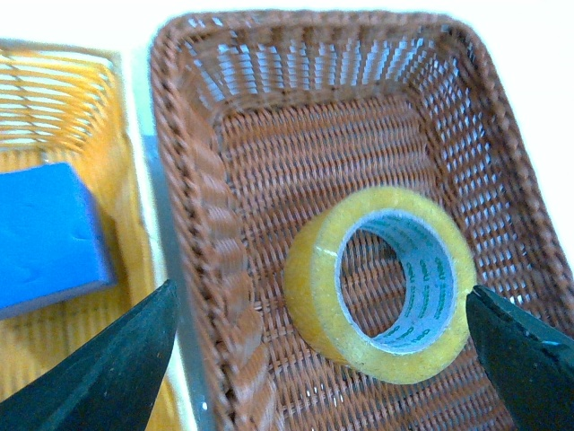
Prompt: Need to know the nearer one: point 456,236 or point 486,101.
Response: Point 456,236.

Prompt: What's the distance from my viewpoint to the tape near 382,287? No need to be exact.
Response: 10 in.

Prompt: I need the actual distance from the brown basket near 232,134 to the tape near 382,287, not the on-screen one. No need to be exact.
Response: 6 in.

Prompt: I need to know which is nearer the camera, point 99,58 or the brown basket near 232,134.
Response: Point 99,58.

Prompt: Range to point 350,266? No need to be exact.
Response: 10 in.

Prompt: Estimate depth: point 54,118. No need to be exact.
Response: 8 in.

